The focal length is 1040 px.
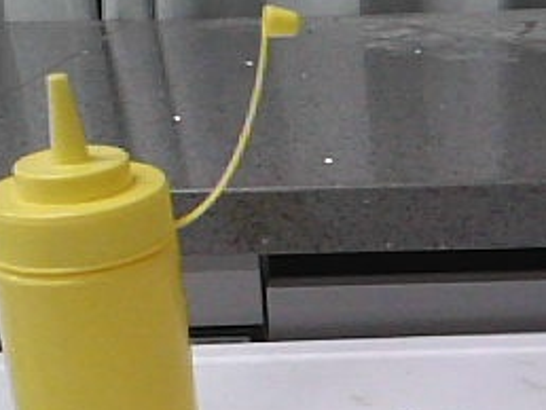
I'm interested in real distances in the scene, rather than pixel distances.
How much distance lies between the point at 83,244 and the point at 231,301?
28.8 centimetres

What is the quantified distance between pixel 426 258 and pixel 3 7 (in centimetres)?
77.0

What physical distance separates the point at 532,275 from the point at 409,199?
93 millimetres

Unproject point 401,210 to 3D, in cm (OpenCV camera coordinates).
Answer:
(7.0, 0.3, 56.6)

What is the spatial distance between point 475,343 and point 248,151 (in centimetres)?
18.2

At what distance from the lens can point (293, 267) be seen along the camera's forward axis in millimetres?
606

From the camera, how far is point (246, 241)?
0.582 metres

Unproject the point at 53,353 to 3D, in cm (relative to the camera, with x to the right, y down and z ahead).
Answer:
(-6.8, 4.7, 33.9)

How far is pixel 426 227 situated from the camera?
56.7 cm

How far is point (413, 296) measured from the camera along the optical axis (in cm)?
59.7

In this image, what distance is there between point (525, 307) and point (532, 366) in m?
0.050

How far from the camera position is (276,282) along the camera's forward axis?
1.989 ft

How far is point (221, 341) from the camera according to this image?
0.623 meters

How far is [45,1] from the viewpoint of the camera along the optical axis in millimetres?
1195

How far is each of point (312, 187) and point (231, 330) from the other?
0.355 feet

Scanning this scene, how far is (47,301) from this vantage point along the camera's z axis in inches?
13.27

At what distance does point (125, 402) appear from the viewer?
33.7cm

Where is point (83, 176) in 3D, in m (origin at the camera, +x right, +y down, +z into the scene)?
(-0.059, -0.009, 0.340)
